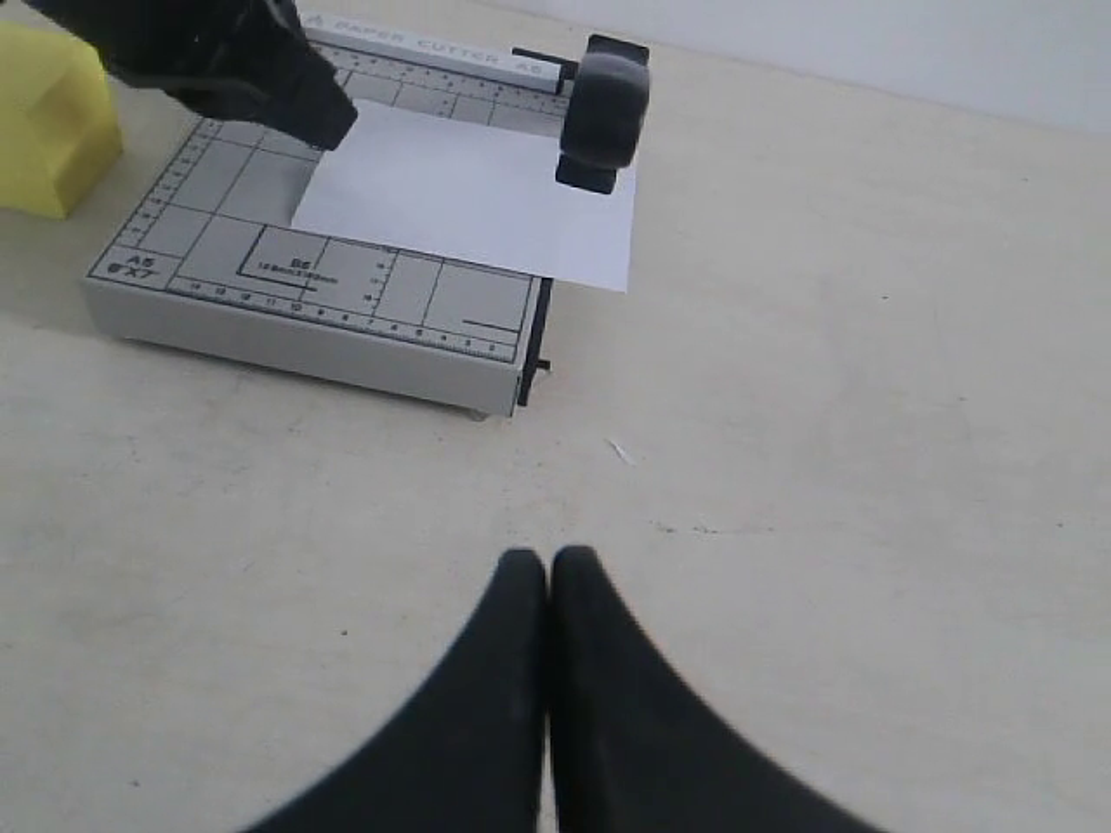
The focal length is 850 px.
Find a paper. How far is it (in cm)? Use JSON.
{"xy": [469, 191], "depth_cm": 40.9}
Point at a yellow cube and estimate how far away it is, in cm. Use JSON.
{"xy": [59, 125], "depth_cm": 39.5}
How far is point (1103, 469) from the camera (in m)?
0.408
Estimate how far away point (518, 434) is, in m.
0.368
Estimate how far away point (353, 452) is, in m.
0.349
